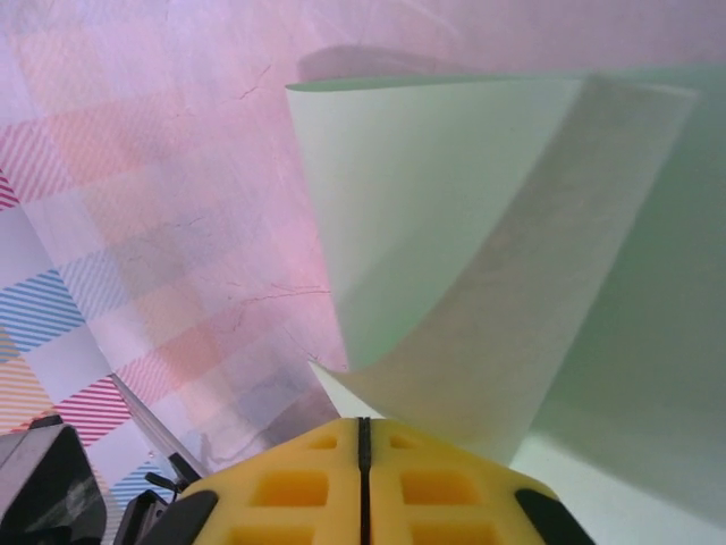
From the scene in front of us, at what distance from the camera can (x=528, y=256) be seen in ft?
0.226

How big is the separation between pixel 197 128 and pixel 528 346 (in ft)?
0.351

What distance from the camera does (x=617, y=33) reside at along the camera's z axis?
0.050m

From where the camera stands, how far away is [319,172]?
9.8 centimetres

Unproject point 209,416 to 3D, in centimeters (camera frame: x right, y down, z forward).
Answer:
(-9.8, 9.4, 29.3)

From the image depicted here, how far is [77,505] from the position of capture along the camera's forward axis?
0.136 meters

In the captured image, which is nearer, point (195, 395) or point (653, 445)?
point (653, 445)

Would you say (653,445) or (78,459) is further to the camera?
(78,459)

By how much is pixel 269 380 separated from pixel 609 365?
0.454 feet

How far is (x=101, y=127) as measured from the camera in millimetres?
187

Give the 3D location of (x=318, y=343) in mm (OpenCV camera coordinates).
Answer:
(-12, 21, 137)

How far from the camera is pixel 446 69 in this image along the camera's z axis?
67 mm

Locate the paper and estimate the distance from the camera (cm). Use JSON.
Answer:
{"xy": [454, 227], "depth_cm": 7.8}

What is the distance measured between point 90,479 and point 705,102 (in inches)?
7.13

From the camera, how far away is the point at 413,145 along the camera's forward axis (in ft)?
0.250

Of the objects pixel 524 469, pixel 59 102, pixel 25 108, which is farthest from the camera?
pixel 25 108

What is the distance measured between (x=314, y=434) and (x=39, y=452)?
3.69 inches

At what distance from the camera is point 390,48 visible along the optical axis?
2.84 inches
